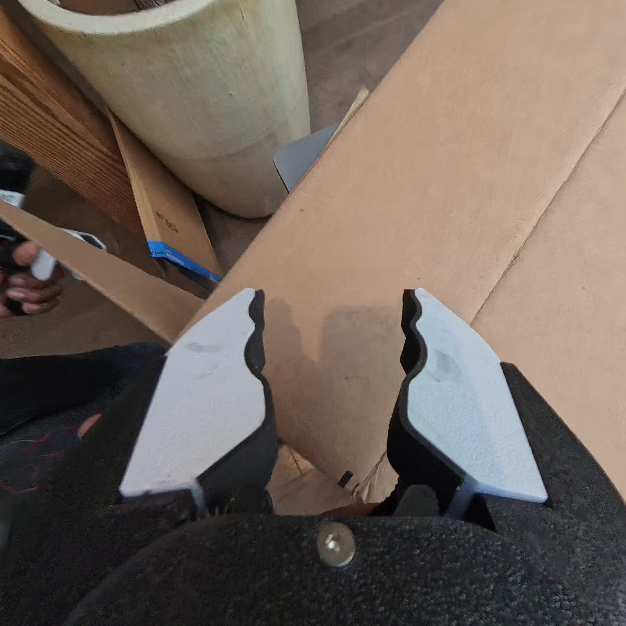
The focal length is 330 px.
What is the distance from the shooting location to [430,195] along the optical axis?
0.645ft

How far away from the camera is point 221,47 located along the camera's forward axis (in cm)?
68.3

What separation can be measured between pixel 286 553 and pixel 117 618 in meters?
0.022

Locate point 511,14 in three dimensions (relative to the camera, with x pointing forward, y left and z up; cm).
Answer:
(21.8, -13.7, 20.5)

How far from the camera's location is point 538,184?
0.636ft

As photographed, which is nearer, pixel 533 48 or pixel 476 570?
pixel 476 570

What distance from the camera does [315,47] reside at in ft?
5.216

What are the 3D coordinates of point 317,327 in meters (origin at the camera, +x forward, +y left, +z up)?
(0.186, -0.003, -0.008)

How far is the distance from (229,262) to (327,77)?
39.09 inches

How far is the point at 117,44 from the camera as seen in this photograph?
2.110 feet

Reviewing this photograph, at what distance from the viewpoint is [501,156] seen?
0.198 m

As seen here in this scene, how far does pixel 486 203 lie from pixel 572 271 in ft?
0.215

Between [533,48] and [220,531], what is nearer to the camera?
[220,531]

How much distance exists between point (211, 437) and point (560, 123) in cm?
26.5

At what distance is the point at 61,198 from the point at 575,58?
6.360ft

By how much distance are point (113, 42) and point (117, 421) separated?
2.747 ft

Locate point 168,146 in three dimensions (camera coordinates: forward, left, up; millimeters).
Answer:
(909, 379, 442)

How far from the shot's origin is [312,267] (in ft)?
0.635

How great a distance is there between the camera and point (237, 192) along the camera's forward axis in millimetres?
1138

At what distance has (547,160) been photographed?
0.196m
